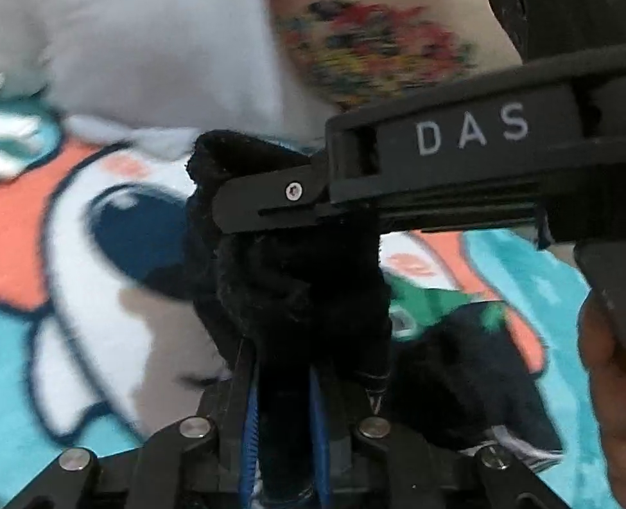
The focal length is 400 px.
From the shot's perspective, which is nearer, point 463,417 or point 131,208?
point 463,417

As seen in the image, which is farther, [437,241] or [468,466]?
[437,241]

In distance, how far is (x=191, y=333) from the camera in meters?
0.192

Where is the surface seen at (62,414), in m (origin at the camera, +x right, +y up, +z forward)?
(-0.104, -0.069, 0.132)

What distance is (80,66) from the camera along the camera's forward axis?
8.67 inches

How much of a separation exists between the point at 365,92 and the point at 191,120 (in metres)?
0.156

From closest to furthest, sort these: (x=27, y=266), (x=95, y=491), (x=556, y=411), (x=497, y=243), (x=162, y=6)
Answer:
(x=95, y=491)
(x=27, y=266)
(x=162, y=6)
(x=556, y=411)
(x=497, y=243)

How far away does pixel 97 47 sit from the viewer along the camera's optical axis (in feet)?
0.697

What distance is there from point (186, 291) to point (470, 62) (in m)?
0.290

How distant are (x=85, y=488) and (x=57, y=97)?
0.968 ft

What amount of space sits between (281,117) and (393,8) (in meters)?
0.142

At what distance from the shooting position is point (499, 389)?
0.209 metres

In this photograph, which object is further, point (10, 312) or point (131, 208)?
point (131, 208)

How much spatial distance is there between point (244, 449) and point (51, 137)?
274 mm

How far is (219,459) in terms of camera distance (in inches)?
2.80

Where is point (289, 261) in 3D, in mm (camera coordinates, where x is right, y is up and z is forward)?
(-7, -2, 113)

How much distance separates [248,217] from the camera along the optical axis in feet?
0.349

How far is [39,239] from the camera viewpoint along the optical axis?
0.180 meters

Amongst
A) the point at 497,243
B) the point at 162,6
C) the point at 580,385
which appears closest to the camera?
the point at 162,6

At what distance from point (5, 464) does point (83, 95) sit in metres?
0.249

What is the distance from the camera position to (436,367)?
201 mm

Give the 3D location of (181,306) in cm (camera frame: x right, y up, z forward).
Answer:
(-7.0, -2.8, 20.0)

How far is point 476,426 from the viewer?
18.2 cm
